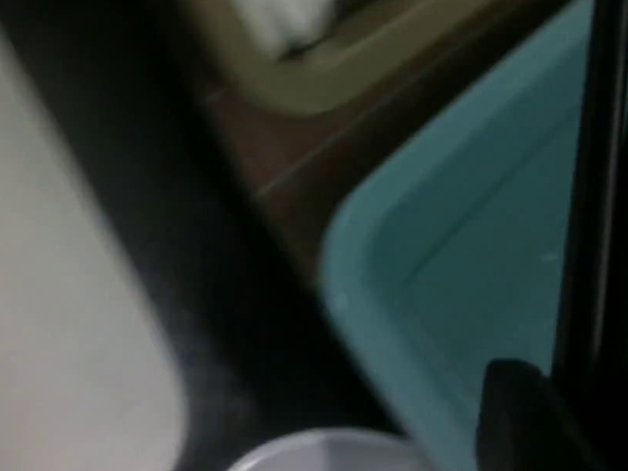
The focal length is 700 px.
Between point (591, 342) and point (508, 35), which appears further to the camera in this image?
point (508, 35)

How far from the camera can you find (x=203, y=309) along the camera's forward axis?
282 millimetres

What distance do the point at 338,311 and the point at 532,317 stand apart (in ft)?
0.580

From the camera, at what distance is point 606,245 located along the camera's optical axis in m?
0.096

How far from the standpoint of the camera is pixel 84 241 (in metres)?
0.263

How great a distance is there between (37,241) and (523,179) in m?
0.233

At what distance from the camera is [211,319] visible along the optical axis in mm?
284

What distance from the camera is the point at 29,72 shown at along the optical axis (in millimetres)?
260

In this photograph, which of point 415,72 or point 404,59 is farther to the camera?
point 415,72

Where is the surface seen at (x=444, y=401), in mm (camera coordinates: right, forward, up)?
(42, 228, -54)

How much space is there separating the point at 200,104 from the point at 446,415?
0.507 feet

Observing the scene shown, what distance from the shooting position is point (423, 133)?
0.233m

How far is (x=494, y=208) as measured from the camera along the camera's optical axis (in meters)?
0.351

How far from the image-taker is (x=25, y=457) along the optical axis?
0.823 feet

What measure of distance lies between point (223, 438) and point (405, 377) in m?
0.097

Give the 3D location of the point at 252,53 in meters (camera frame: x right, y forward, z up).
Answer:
(-0.020, 0.222, 0.058)

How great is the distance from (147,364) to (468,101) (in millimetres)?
152

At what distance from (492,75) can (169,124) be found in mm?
126

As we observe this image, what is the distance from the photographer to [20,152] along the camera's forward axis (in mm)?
257

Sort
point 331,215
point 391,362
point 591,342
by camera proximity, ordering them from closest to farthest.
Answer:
point 591,342 → point 391,362 → point 331,215

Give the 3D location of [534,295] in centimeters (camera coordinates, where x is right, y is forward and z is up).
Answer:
(11.2, 35.9, -3.1)

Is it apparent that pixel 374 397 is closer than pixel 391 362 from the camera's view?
No

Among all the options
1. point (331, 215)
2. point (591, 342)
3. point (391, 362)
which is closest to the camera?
point (591, 342)
